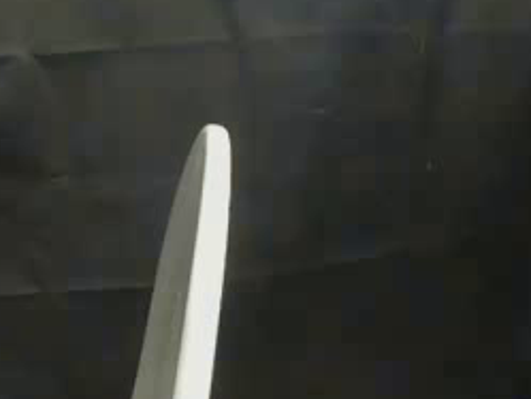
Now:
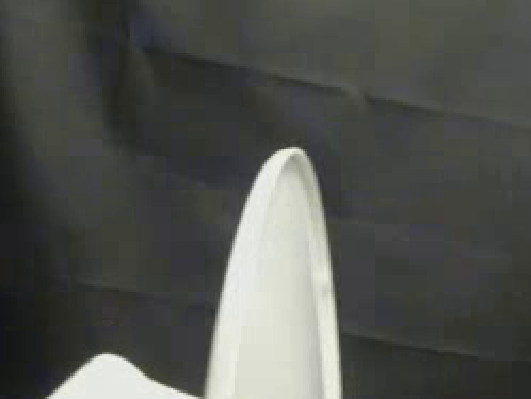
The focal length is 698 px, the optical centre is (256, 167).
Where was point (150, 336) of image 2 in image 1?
out of view
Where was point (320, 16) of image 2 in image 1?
out of view
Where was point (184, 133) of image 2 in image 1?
out of view
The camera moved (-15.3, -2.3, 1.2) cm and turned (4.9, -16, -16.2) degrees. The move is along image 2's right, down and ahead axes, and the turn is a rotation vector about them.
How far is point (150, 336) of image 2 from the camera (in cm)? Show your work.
In image 1: out of view, so can't triangulate
Depth: about 97.6 cm
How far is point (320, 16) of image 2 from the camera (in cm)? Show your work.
In image 1: out of view, so can't triangulate
Depth: about 97.4 cm
